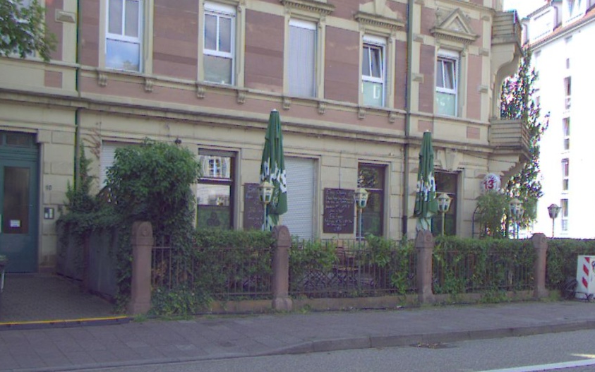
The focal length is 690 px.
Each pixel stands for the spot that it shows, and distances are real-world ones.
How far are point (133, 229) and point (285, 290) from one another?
10.6 feet

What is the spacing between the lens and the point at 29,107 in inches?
621

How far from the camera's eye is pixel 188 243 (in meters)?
11.6

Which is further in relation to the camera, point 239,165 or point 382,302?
point 239,165

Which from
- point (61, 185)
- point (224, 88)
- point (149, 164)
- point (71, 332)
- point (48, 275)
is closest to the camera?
point (71, 332)

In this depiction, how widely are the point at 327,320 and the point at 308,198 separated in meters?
9.26

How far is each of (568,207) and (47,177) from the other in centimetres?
3990

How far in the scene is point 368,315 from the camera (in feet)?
39.1

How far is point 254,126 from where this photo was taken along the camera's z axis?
62.5 feet

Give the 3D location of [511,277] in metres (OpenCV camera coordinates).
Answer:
(4.99, 2.06, 16.40)

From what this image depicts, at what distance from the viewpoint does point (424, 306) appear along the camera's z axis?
13352 mm

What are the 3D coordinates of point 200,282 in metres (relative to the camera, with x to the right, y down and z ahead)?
(-1.66, 1.56, 11.63)

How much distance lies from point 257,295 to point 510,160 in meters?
15.9

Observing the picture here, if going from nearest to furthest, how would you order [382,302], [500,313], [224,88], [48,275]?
[500,313], [382,302], [48,275], [224,88]

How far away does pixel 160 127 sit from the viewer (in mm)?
17615

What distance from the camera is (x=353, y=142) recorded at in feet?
68.6

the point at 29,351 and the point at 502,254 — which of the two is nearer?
the point at 29,351

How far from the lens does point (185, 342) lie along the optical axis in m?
9.27

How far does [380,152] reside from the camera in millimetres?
21458

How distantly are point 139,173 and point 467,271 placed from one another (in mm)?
7907

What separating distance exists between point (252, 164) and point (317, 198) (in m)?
2.33

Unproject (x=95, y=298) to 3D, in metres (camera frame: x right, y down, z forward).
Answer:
(-3.60, 1.93, 12.15)
